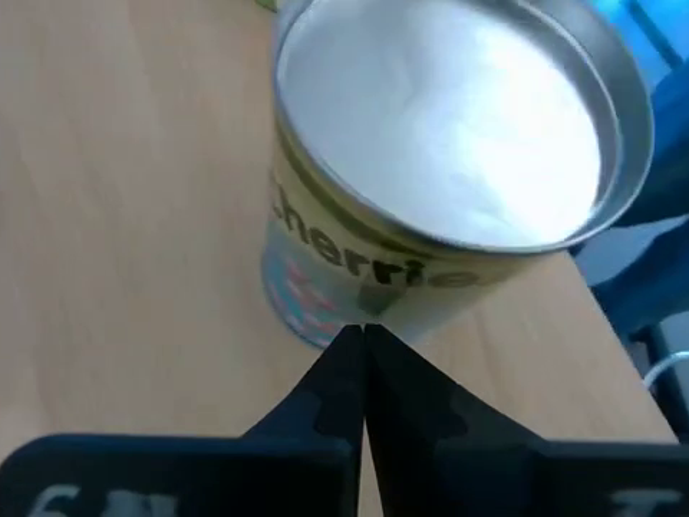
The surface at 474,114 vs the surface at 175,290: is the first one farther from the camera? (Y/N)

N

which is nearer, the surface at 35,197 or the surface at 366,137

the surface at 366,137

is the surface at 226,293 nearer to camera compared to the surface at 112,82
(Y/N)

Y

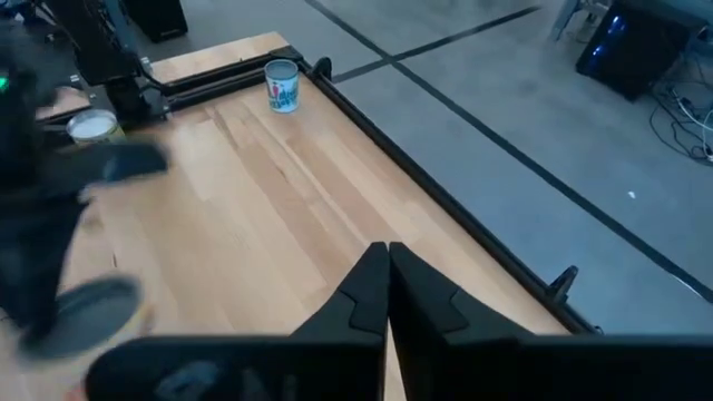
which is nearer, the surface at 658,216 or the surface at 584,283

the surface at 584,283

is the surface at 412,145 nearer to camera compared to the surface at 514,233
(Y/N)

N

